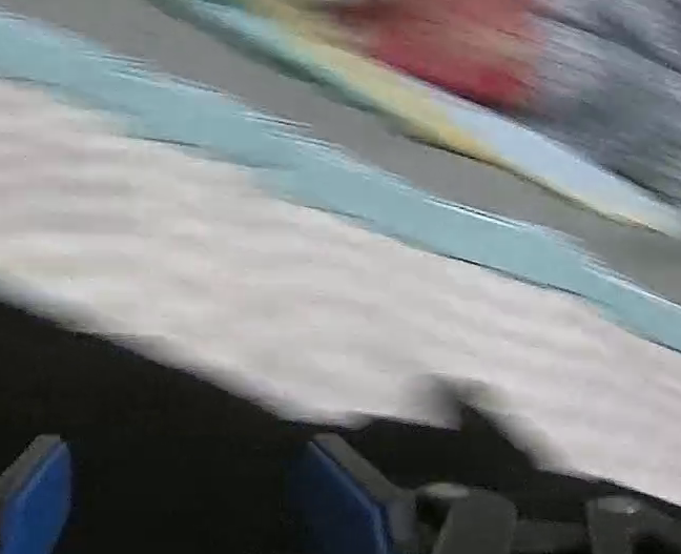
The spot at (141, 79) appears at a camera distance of fifty-three centimetres.
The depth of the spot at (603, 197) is eighty-four centimetres.
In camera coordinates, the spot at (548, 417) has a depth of forty-eight centimetres.
